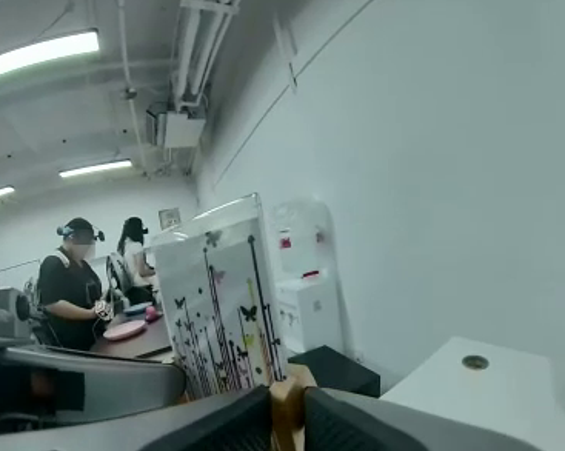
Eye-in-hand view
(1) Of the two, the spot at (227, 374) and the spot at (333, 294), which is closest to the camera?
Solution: the spot at (227, 374)
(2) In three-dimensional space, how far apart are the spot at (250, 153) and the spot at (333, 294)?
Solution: ~158 centimetres
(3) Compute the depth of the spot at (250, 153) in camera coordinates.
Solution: ~225 centimetres
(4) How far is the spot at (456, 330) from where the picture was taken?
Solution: ~71 centimetres
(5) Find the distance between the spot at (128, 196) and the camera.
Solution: ~442 centimetres
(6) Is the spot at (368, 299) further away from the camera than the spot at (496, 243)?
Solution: yes
